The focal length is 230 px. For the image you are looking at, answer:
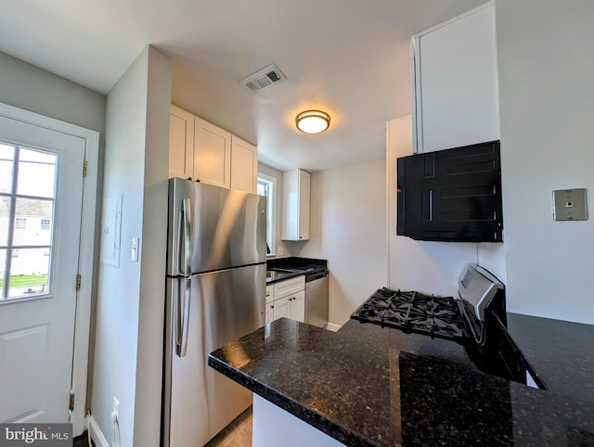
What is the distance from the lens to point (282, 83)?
1543 millimetres

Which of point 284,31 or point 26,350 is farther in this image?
point 26,350

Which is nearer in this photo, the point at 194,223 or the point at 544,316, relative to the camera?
the point at 544,316

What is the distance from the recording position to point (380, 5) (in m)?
1.03

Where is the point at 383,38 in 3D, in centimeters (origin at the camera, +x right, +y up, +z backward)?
(45, 96, -120)

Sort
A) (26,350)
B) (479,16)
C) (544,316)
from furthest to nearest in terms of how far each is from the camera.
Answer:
1. (26,350)
2. (479,16)
3. (544,316)

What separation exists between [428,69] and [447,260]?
4.12 feet

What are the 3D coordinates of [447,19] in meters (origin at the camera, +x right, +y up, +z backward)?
(0.72, 0.98, -1.10)

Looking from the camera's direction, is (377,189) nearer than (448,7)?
No

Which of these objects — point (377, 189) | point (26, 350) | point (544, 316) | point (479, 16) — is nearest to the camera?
point (544, 316)

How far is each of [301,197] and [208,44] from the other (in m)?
2.31

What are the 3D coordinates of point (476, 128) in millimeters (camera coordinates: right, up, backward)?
(816, 432, -1049)

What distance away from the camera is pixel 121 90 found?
4.99 ft

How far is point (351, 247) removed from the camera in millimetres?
3225

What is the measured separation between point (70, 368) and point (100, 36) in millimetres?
2043

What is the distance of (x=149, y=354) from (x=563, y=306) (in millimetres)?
1868

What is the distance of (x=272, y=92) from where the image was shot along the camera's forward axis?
164cm

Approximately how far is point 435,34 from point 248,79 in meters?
1.07

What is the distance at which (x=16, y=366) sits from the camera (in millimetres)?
1351

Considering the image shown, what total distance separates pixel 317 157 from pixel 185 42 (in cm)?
191

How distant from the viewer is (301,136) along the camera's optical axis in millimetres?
2336

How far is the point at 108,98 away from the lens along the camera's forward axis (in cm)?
170

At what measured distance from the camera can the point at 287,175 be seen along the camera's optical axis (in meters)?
3.51
